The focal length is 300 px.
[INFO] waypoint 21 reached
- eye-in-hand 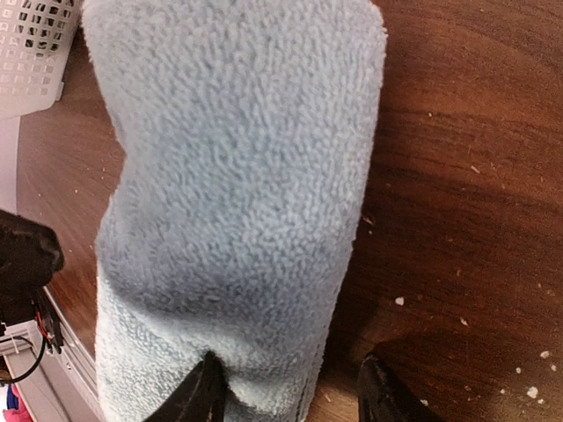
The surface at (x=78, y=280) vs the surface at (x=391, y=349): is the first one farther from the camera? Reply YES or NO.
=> YES
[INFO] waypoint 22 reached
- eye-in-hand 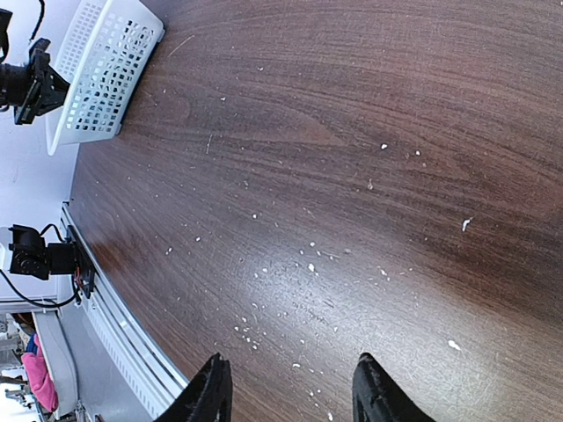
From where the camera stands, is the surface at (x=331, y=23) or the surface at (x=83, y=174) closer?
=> The surface at (x=331, y=23)
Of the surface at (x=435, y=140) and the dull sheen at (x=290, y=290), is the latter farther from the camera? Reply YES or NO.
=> YES
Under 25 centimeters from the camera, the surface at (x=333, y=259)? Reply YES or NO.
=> YES
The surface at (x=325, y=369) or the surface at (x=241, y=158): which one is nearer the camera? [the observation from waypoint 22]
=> The surface at (x=325, y=369)
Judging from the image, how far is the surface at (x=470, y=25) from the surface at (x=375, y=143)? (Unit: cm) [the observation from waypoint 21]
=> About 5.0 centimeters
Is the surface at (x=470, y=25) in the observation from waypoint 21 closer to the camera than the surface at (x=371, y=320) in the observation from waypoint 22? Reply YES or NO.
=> YES
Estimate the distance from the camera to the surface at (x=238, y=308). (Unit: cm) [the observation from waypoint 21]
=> About 7.5 centimeters
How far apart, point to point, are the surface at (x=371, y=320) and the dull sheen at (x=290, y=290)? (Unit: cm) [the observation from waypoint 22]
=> About 6.2 centimeters
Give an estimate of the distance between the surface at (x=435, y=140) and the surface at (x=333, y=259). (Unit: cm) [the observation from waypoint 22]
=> About 9.7 centimeters
